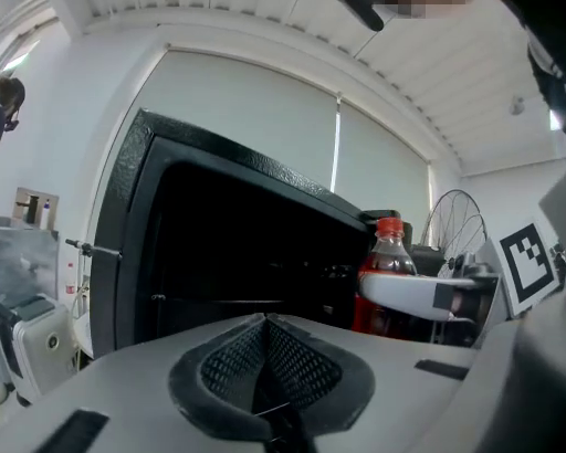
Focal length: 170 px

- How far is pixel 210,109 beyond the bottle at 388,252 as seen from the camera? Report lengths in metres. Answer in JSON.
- {"result_m": 0.91}
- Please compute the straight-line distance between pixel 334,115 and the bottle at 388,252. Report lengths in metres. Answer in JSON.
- {"result_m": 1.79}
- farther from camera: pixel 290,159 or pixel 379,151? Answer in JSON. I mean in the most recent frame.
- {"result": "pixel 379,151"}
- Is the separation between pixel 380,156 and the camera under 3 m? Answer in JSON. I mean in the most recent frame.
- {"result": true}
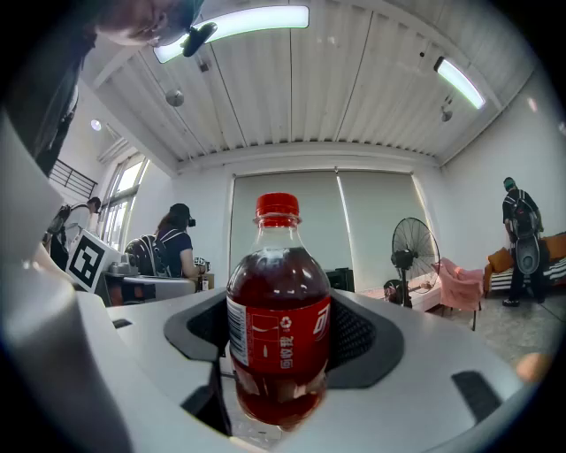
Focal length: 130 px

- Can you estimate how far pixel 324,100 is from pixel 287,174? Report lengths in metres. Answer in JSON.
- {"result_m": 1.24}
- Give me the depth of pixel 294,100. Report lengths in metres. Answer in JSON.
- {"result_m": 1.35}
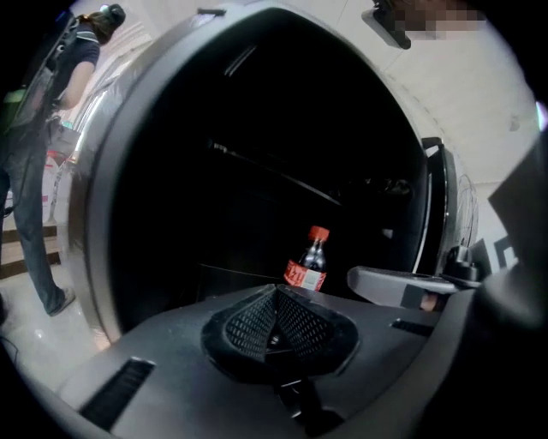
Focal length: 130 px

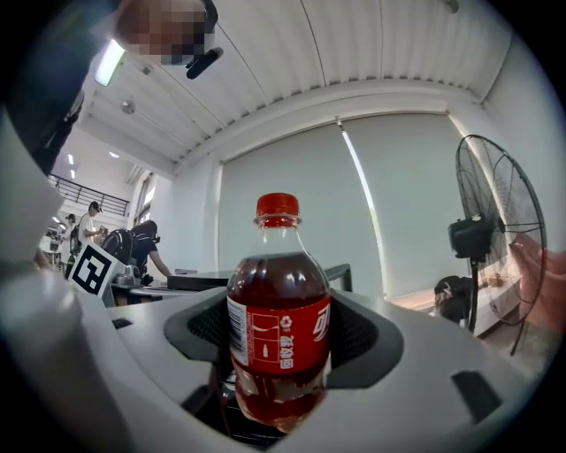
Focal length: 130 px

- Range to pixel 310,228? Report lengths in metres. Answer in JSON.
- {"result_m": 1.24}
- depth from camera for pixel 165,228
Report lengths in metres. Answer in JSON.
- {"result_m": 1.93}
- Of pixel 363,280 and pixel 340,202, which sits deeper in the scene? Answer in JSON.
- {"result": "pixel 340,202"}
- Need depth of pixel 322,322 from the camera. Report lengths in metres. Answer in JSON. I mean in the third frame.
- {"result_m": 0.07}
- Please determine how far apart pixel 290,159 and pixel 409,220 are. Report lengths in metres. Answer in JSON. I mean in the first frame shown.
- {"result_m": 1.64}
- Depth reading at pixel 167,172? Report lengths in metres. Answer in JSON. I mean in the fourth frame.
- {"result_m": 2.04}
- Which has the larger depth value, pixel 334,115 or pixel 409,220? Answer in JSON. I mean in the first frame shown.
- {"result": "pixel 409,220"}
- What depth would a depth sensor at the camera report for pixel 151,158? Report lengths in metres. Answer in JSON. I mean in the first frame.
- {"result_m": 0.09}
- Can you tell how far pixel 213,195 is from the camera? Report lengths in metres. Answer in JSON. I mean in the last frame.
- {"result_m": 1.72}
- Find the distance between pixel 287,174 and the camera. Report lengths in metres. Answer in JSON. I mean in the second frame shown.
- {"result_m": 2.21}
